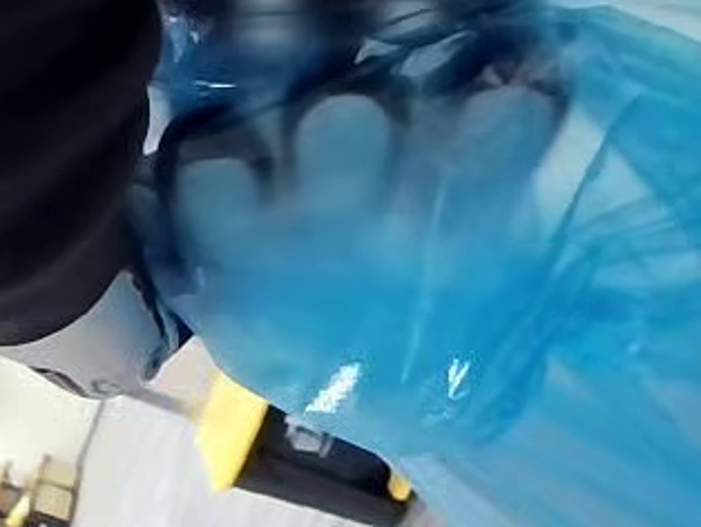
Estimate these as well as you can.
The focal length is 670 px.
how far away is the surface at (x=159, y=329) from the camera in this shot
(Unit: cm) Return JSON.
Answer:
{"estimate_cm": 13.8}
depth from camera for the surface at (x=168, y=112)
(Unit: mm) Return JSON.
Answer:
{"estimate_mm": 116}
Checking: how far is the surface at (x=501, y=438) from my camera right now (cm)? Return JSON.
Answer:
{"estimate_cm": 15.7}
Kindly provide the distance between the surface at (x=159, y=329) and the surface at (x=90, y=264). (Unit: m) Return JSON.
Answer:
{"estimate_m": 0.052}
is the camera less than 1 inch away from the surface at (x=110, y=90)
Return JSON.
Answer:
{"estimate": false}
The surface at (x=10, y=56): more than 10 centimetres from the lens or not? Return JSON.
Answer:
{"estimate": false}
